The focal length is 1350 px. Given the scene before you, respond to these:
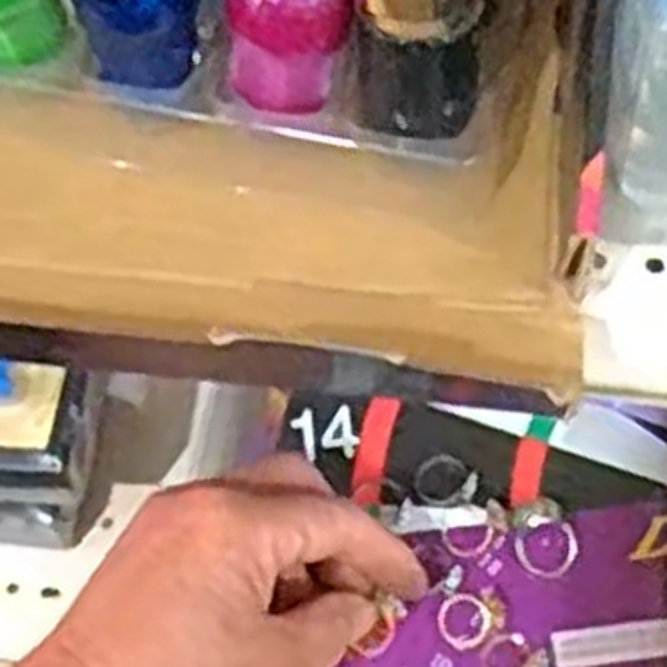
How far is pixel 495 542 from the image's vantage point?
469 mm

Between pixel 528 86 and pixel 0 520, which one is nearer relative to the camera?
pixel 528 86

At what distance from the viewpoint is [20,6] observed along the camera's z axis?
313 millimetres

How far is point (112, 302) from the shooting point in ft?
1.012

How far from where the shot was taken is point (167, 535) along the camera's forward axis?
39.7cm

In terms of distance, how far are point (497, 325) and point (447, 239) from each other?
26 mm

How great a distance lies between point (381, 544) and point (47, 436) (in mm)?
122

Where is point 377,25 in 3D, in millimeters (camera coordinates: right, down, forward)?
(9, -66, 287)

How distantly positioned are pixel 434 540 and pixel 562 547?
0.043 metres

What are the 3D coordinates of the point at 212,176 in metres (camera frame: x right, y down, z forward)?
(-0.030, -0.038, 0.328)

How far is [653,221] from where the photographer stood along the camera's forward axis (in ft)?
1.033

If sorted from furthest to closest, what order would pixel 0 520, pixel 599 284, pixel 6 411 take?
1. pixel 0 520
2. pixel 6 411
3. pixel 599 284

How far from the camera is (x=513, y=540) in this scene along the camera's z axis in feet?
1.525

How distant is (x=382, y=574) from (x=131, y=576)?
0.296ft

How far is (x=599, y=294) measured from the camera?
0.310 m

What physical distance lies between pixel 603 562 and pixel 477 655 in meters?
0.055

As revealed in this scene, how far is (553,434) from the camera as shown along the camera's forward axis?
488 mm

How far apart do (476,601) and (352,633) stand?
47 millimetres

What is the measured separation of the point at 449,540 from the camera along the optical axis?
1.553 feet

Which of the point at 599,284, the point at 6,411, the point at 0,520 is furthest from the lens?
the point at 0,520

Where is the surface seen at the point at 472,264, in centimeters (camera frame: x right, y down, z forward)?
(3.2, -1.6, 31.1)

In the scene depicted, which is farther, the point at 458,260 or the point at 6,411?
the point at 6,411

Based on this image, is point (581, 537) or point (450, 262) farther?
point (581, 537)
